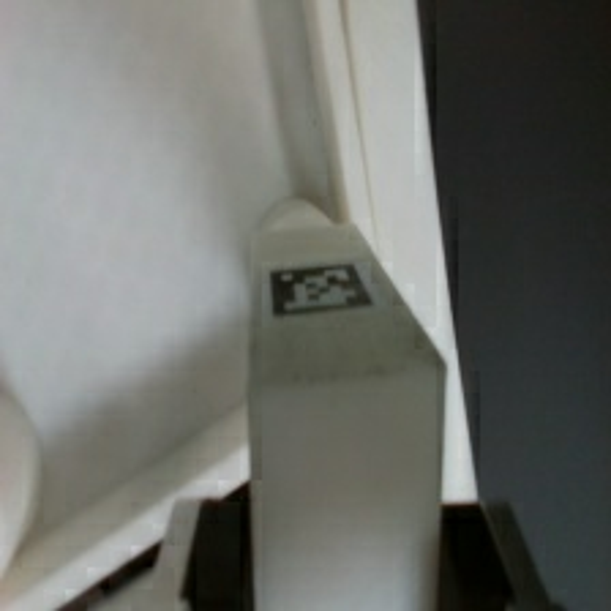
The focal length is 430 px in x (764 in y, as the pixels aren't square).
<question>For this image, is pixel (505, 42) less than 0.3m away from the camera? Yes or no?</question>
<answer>yes</answer>
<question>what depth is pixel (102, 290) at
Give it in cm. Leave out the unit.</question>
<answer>15.3</answer>
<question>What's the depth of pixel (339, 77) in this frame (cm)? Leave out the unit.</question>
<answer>12.7</answer>
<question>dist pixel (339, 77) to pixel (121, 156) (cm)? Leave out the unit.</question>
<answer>7.7</answer>
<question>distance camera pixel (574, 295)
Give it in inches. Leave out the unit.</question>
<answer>6.9</answer>
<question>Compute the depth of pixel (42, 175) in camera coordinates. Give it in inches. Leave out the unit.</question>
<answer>5.8</answer>
